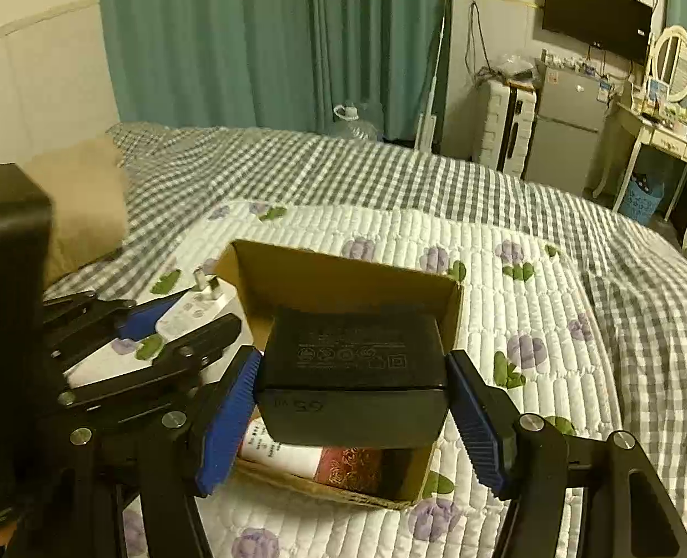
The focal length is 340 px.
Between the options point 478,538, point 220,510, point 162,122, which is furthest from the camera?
point 162,122

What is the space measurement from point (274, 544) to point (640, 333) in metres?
0.404

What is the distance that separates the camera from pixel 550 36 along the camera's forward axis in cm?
136.8

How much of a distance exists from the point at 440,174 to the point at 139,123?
876 millimetres

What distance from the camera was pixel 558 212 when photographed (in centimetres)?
48.4

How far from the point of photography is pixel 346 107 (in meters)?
1.620

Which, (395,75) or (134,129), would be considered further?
(395,75)

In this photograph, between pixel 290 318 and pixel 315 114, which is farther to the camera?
pixel 315 114

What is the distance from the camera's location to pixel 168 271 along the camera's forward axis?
1.339 feet

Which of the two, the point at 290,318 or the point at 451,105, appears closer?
the point at 290,318

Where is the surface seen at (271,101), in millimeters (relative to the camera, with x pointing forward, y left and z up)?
(1697, 409, 983)

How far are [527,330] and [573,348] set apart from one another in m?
0.059

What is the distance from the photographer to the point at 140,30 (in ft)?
2.633

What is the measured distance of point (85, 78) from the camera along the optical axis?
0.640 m

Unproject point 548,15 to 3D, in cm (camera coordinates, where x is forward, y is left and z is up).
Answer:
(126.5, -118.5, 151.1)

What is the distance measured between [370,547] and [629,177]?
213.6 centimetres

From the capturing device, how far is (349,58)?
1970 millimetres

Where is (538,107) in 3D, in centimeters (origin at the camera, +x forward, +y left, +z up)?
(143.6, -103.2, 89.7)

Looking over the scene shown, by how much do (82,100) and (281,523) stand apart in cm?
107.5

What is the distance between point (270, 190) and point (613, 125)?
2116 millimetres

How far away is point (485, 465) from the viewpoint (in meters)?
0.071

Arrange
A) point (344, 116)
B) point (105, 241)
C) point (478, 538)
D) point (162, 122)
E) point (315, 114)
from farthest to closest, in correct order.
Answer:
point (315, 114)
point (344, 116)
point (162, 122)
point (105, 241)
point (478, 538)

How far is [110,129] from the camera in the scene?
0.801 meters
